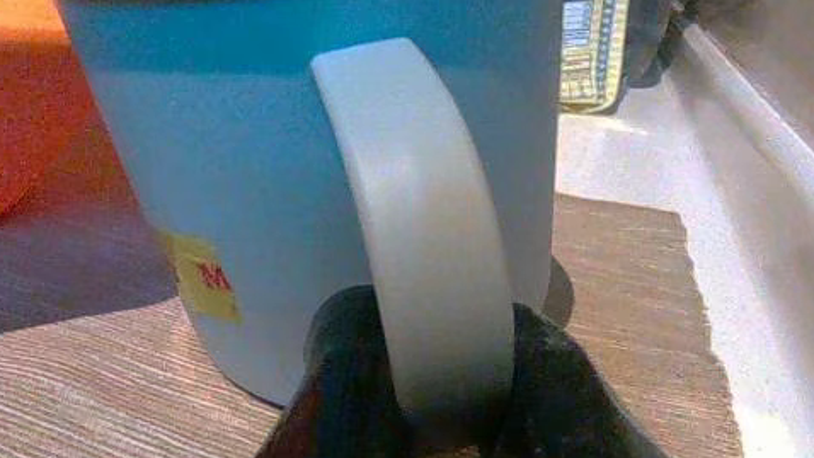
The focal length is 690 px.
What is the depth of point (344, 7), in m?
0.078
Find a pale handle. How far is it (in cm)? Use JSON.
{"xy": [419, 266], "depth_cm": 6.5}
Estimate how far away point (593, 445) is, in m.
0.063
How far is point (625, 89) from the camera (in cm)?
40.8
